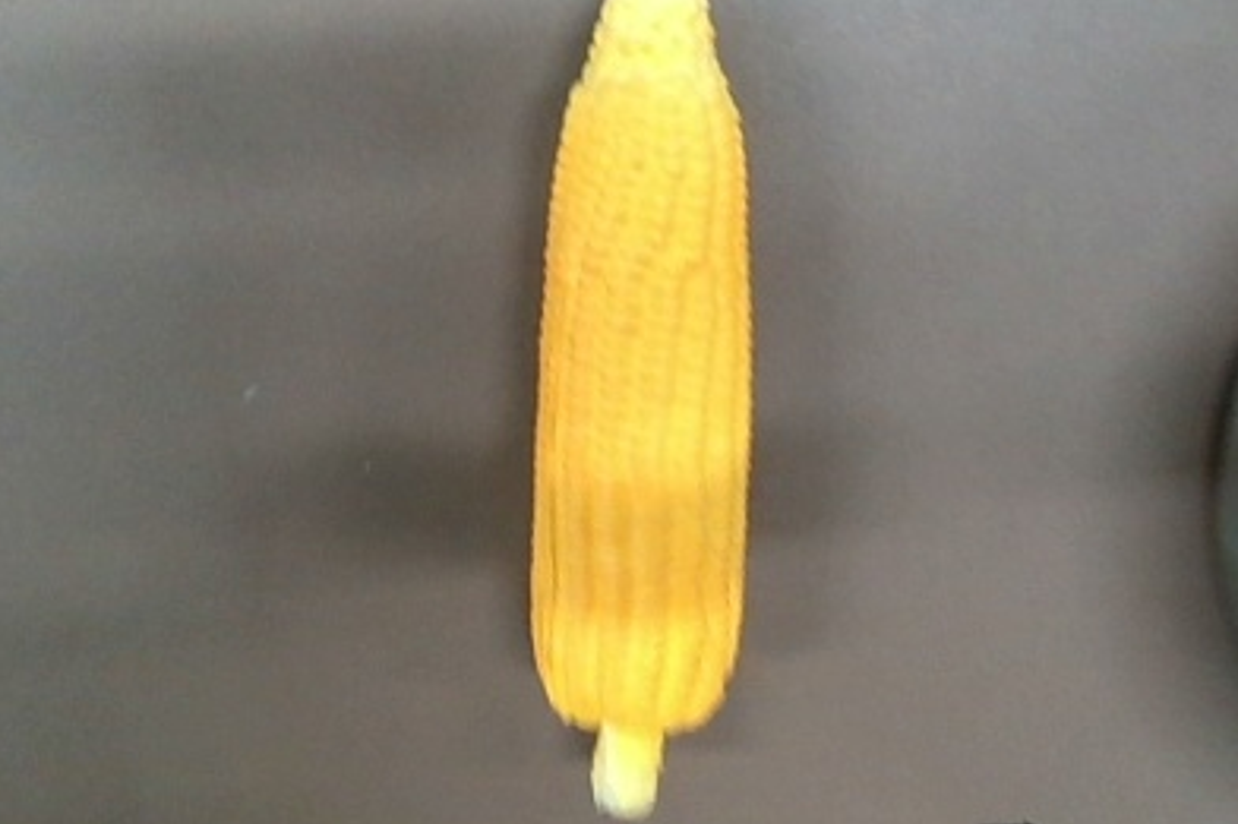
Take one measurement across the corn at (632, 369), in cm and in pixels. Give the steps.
Real span ~ 4.5 cm
Edges: (542, 366), (751, 375)
Span in the image = sqrt((751 - 542)**2 + (375 - 366)**2) = 209 px
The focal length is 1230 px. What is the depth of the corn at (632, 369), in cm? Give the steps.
Distance from the camera = focal length * real span / span in the image = 1230 * 4.5 / 209 = 26.5 cm
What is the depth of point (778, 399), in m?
0.304
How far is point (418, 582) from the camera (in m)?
0.317
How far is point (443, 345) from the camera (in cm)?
29.8
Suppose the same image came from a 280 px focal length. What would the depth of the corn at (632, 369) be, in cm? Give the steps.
Distance from the camera = focal length * real span / span in the image = 280 * 4.5 / 209 = 6.0 cm
